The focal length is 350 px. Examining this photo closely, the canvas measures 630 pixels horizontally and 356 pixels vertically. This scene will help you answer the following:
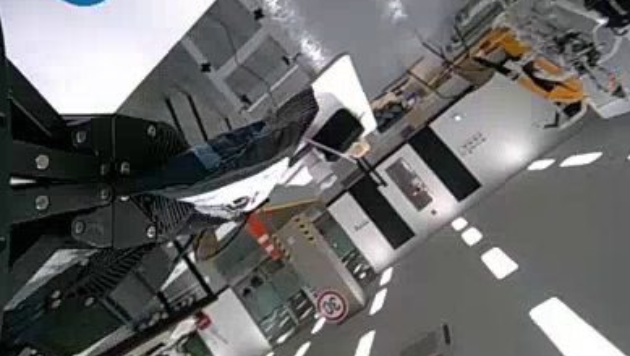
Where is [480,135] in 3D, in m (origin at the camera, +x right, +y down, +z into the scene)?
(4.416, -1.151, 9.504)

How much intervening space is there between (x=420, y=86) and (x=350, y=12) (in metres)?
3.157

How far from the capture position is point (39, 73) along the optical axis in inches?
15.49

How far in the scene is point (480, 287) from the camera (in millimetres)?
4625

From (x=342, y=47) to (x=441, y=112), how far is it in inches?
310.10

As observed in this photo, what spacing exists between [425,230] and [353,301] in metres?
3.123

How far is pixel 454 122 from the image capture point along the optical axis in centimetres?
971.5

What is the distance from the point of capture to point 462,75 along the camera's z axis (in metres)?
4.109

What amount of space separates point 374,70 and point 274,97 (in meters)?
1.498

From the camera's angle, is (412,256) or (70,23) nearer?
(70,23)

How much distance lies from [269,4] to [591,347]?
2.913 m

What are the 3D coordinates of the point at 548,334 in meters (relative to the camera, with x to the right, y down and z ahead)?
(1.794, 1.207, 2.716)

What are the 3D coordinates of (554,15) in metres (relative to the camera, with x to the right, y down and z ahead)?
(2.807, -1.913, 4.177)

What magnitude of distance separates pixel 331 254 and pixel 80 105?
812.4cm

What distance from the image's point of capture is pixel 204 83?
6.329 ft

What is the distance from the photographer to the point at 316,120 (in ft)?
4.552

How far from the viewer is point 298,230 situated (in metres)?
8.415

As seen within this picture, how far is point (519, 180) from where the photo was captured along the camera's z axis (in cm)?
850.3

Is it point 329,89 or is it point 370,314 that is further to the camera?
point 370,314

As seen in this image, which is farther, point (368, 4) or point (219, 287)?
point (219, 287)

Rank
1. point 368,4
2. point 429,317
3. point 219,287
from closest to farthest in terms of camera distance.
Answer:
1. point 368,4
2. point 429,317
3. point 219,287

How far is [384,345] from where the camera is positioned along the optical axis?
505.7 centimetres

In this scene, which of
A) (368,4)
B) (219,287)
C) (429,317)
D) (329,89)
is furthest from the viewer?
(219,287)
